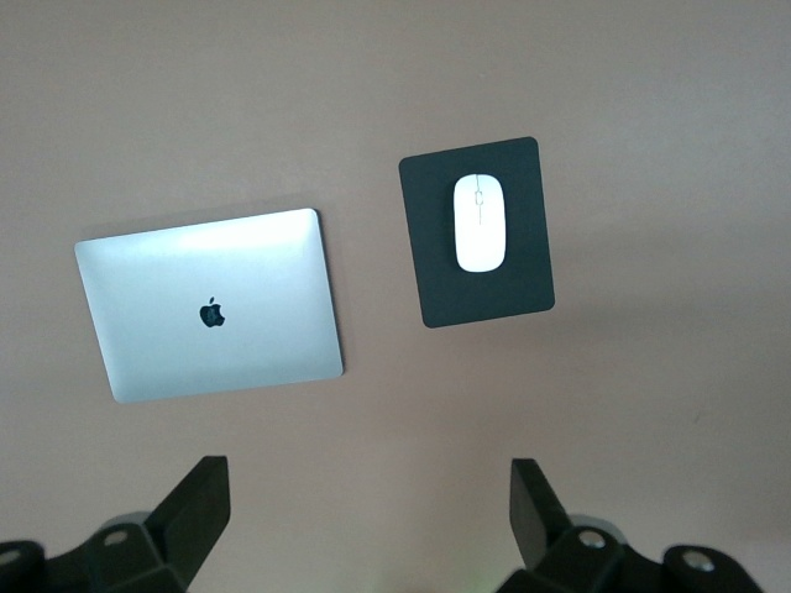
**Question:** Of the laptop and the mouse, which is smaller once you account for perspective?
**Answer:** The mouse.

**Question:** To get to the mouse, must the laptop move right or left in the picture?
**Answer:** Right.

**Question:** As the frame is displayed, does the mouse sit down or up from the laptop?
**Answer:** Up.

